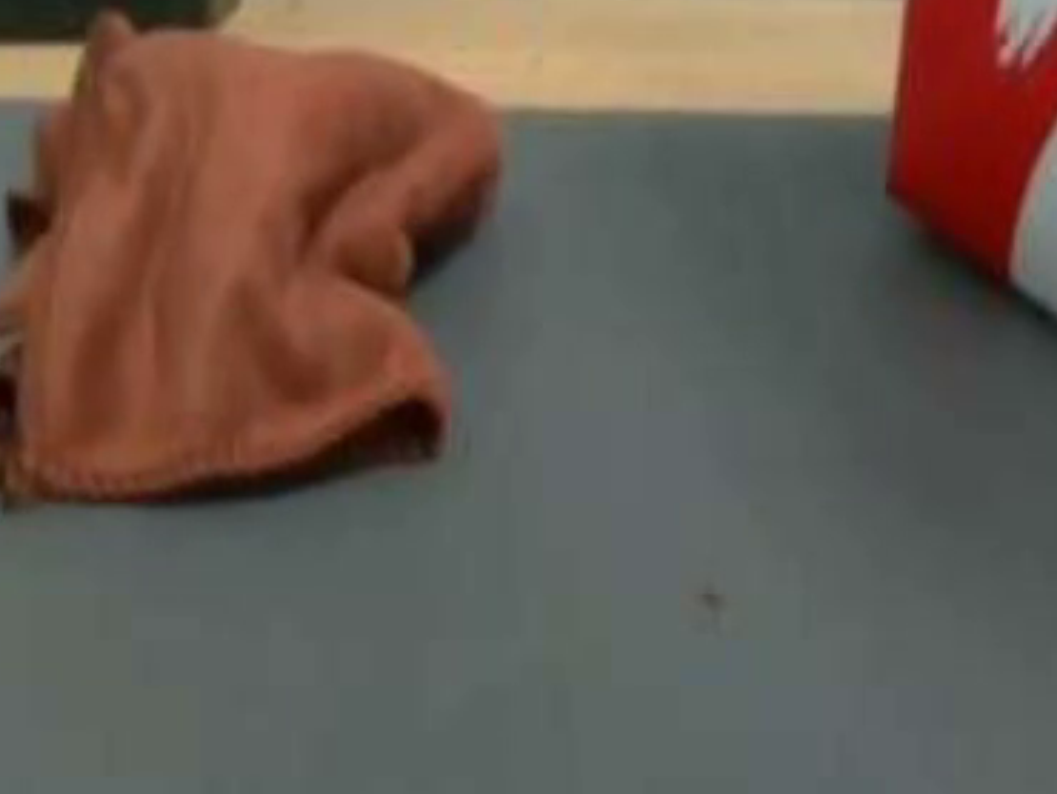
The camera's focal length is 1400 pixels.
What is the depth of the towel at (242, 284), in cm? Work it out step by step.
Physical span ≈ 9.2 cm
Opposite edges: (16, 250), (408, 310)
Span in the image = √((408 − 16)² + (310 − 250)²) = 397 px
Distance = focal length × physical span / span in the image = 1400 × 9.2 / 397 = 32.4 cm
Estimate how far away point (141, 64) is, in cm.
35.2
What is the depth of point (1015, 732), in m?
0.21
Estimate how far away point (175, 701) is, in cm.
22.5
